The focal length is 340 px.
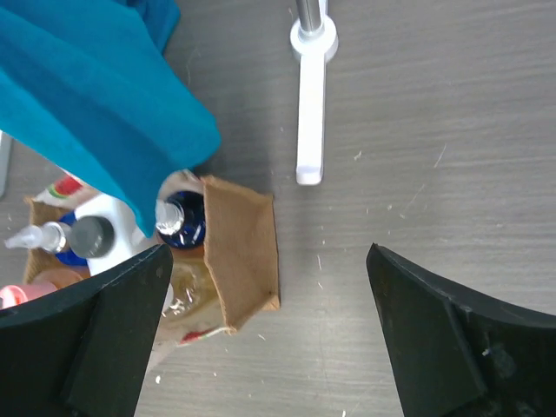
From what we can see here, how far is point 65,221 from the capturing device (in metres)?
0.334

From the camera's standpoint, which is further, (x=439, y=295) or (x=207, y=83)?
(x=207, y=83)

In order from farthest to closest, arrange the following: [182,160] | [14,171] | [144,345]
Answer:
[14,171], [182,160], [144,345]

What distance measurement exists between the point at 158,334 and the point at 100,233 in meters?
0.093

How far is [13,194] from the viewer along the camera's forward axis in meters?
0.526

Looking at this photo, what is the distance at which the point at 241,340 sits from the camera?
1.367ft

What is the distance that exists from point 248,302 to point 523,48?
1.353 ft

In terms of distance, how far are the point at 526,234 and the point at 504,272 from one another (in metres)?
0.047

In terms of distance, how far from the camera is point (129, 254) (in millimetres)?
284

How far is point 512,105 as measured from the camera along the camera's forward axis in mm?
377

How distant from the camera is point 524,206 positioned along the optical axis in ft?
1.190

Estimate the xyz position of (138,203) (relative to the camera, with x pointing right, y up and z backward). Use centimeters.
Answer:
(-8.3, 0.5, -21.1)

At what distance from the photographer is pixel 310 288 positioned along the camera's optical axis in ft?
1.330

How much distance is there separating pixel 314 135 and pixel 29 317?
1.202ft

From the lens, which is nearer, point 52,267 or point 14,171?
point 52,267

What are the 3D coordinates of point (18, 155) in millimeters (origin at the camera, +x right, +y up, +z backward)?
(-402, 90, -533)

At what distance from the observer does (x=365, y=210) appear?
401mm
